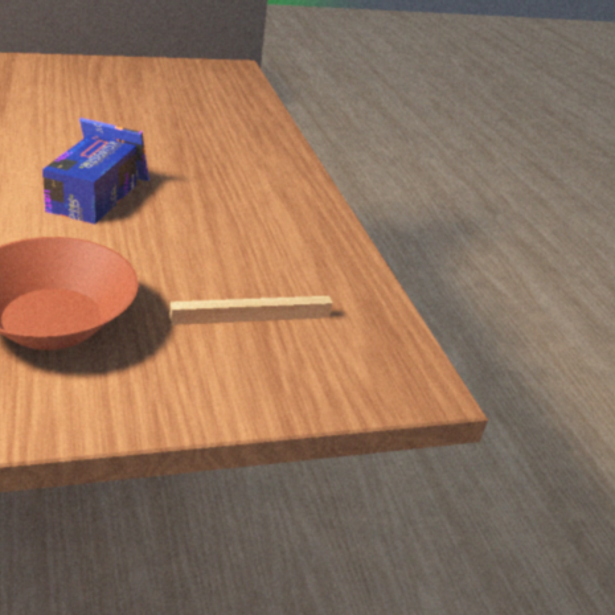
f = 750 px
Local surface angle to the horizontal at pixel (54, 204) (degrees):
90
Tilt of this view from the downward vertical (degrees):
55
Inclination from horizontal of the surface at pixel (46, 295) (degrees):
1
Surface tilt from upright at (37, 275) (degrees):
40
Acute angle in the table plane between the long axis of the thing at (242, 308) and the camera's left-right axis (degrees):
15
